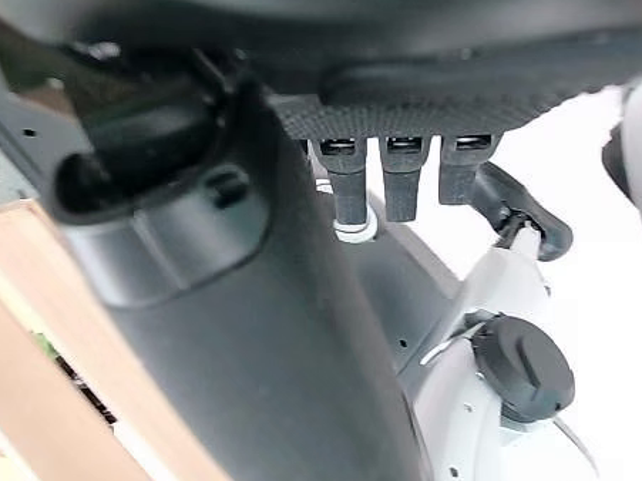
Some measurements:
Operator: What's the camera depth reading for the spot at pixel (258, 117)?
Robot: 0.065 m
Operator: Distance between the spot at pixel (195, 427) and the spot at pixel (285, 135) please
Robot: 0.053 m
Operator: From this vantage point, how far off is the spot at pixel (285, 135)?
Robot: 0.068 m
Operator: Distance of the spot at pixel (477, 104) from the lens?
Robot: 0.069 m
